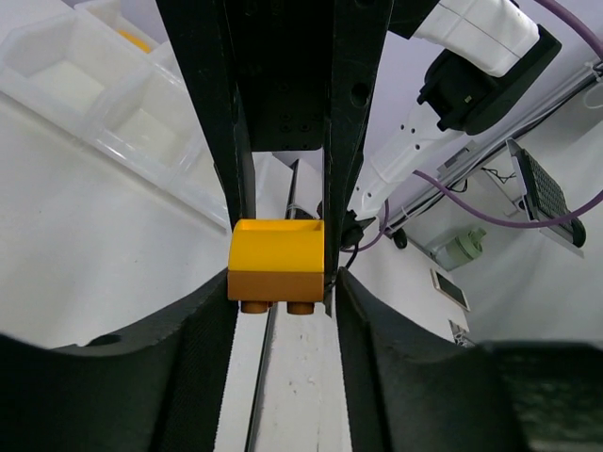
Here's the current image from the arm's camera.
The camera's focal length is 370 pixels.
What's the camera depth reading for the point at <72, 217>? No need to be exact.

~425 millimetres

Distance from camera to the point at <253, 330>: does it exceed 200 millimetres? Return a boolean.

true

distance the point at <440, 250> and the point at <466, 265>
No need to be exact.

~138 millimetres

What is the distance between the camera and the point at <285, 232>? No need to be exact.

~128 millimetres

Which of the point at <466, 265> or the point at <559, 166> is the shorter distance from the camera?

the point at <559, 166>

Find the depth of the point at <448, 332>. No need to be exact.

~885 millimetres

